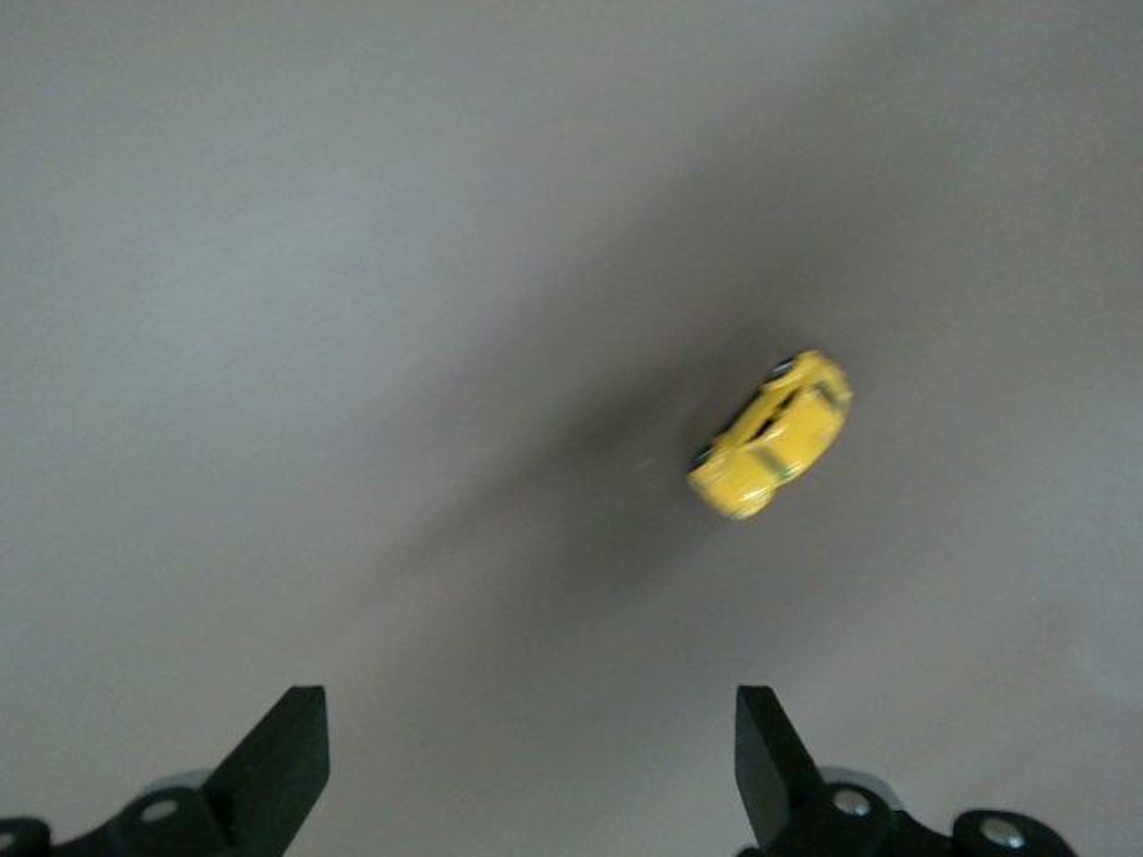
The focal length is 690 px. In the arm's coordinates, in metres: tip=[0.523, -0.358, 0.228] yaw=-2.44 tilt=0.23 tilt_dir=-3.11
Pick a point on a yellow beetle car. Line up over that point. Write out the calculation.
Yellow beetle car: at (772, 434)
Going straight down, the gripper lands at: (483, 460)
Error right in the picture ≈ 0.162 m
Error up in the picture ≈ 0.007 m
Picture right, in the arm's axes = (cos(yaw), sin(yaw)) = (cos(-2.44), sin(-2.44)) = (-0.764, -0.645)
Picture up, in the arm's axes = (-sin(yaw), cos(yaw)) = (0.645, -0.764)
Move = error right * picture right + error up * picture up = 0.162 * (-0.764, -0.645) + 0.007 * (0.645, -0.764) = (-0.119, -0.110) m
Goal = tip + move = (0.523, -0.358) + (-0.119, -0.110) = (0.404, -0.468) m
Length of the move = sqrt((-0.119)^2 + (-0.110)^2) = 0.162 m
Already lined up (within 0.02 m)? 0.162 >= 0.02, so no
